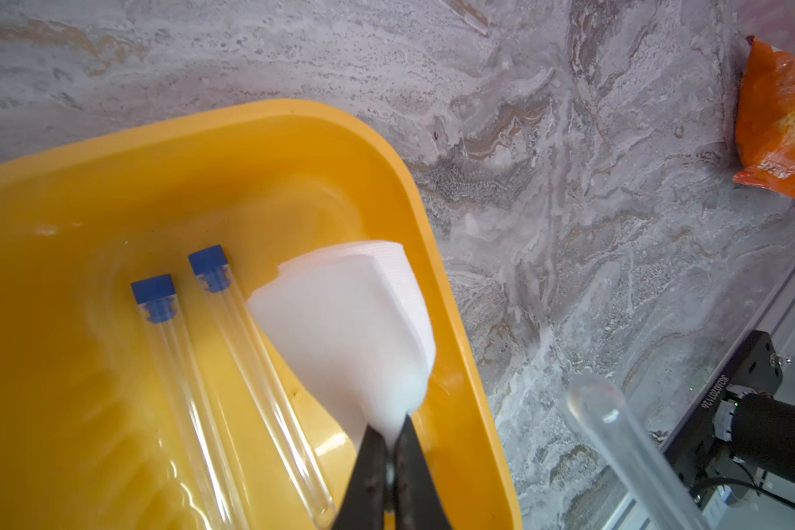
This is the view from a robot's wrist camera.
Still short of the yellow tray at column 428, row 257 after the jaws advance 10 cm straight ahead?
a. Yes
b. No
b. No
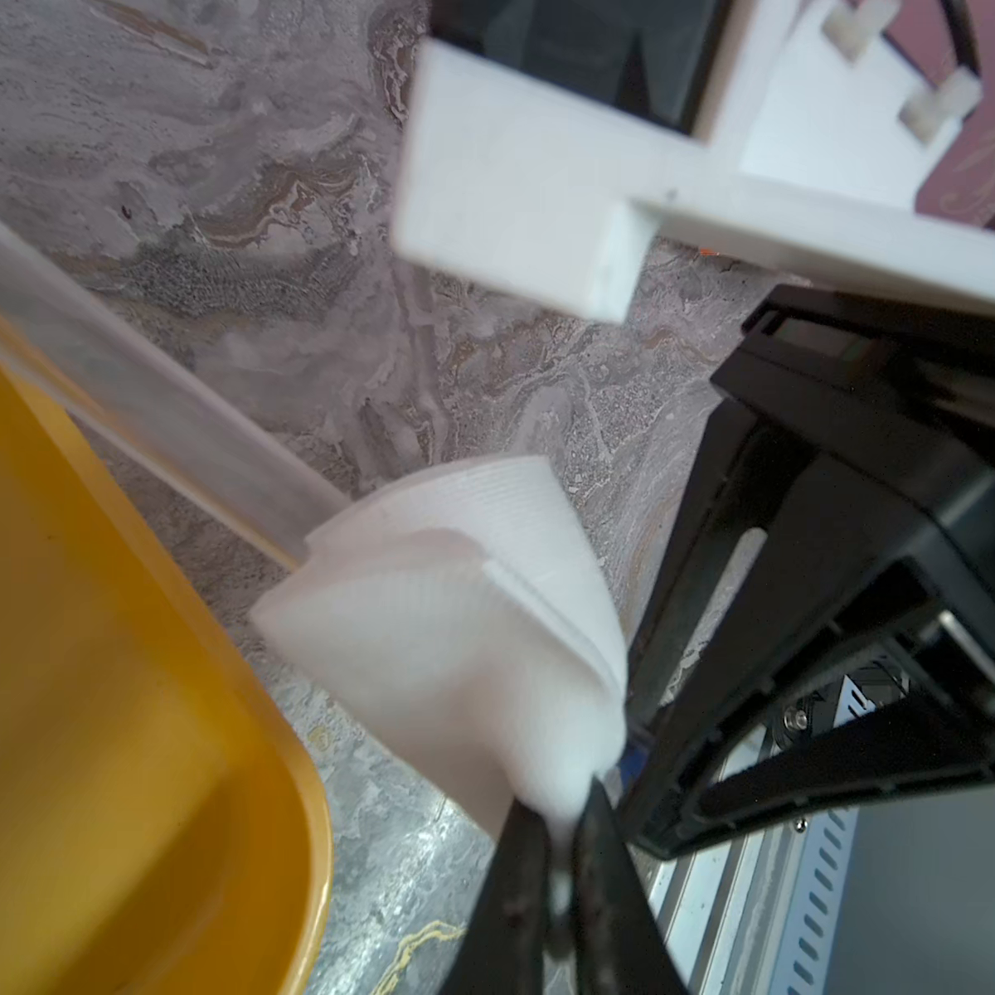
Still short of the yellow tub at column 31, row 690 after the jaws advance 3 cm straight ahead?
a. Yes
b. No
a. Yes
